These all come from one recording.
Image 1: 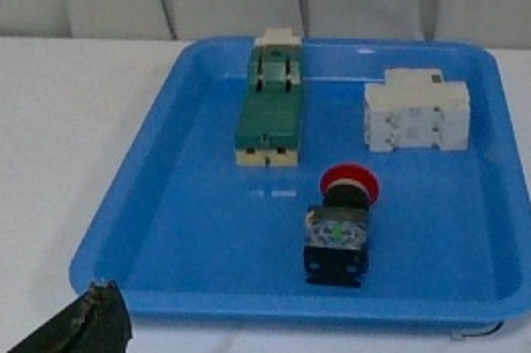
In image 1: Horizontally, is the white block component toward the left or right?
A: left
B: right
B: right
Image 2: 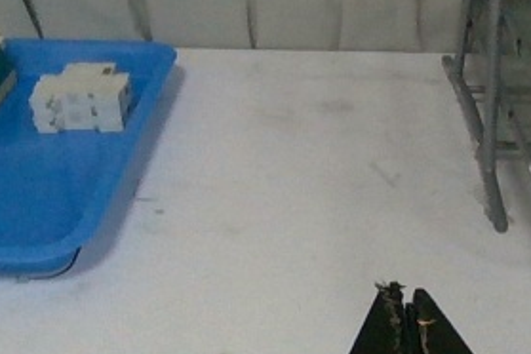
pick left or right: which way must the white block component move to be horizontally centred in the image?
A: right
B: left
A: right
